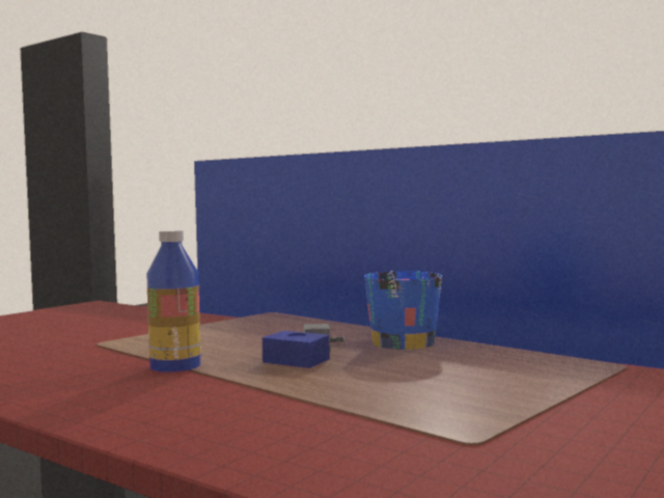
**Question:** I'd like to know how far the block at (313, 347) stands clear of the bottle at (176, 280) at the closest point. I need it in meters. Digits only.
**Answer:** 0.08

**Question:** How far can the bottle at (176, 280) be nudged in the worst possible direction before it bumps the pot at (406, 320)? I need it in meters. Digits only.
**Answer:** 0.24

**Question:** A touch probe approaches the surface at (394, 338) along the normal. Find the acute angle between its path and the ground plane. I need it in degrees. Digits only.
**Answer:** 7

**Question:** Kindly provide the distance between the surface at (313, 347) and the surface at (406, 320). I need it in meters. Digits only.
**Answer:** 0.15

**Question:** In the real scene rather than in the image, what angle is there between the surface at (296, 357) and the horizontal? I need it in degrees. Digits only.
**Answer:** 90

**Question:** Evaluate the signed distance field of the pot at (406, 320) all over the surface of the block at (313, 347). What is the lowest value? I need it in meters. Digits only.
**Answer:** 0.09

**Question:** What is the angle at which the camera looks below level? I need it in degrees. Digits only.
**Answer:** 4

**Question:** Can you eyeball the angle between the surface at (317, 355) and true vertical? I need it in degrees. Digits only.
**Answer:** 0

